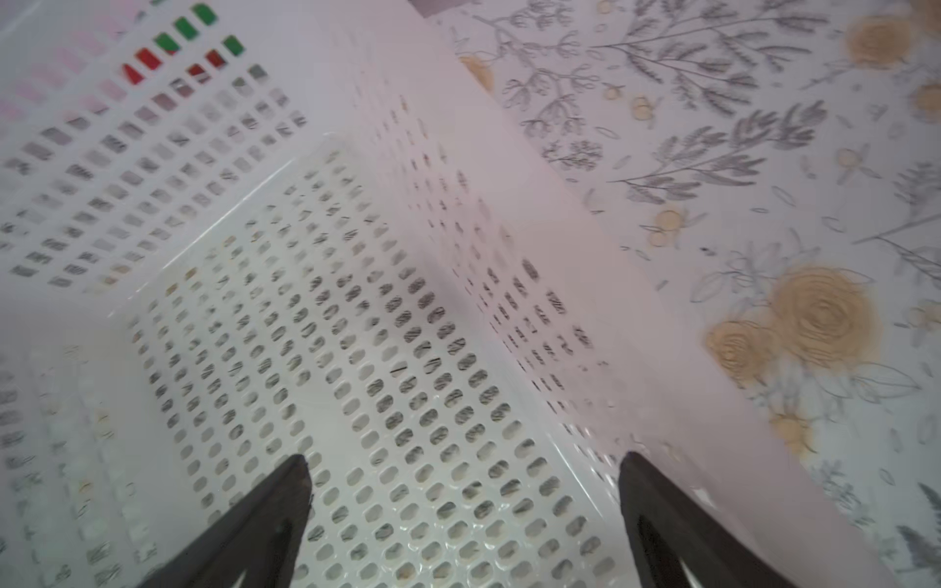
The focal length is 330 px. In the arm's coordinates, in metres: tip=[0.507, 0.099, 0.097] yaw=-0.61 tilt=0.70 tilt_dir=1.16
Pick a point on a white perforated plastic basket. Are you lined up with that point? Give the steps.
White perforated plastic basket: at (302, 260)
Spot straight below the gripper: (486, 427)
Offset right in the picture ~ -0.109 m
Offset up in the picture ~ 0.087 m
Picture right, in the arm's axes = (cos(yaw), sin(yaw)) = (cos(-0.61), sin(-0.61)) = (0.820, -0.573)
Picture up, in the arm's axes = (-sin(yaw), cos(yaw)) = (0.573, 0.820)
Move = offset right * picture right + offset up * picture up = -0.109 * (0.820, -0.573) + 0.087 * (0.573, 0.820) = (-0.040, 0.134) m
New position = tip + move = (0.507, 0.099) + (-0.040, 0.134) = (0.467, 0.233) m
Length of the move = sqrt((-0.040)**2 + 0.134**2) = 0.140 m
Lined up (within 0.02 m)? 0.140 >= 0.02, so no
